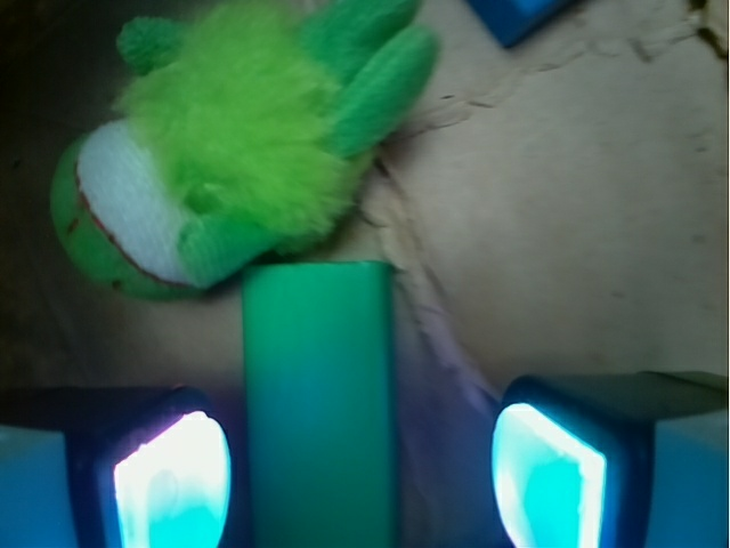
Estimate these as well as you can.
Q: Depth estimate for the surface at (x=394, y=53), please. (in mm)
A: 66 millimetres
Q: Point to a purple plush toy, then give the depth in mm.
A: no purple plush toy in this image
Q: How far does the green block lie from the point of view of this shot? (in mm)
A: 82 millimetres
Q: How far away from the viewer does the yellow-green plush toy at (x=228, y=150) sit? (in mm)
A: 67 millimetres
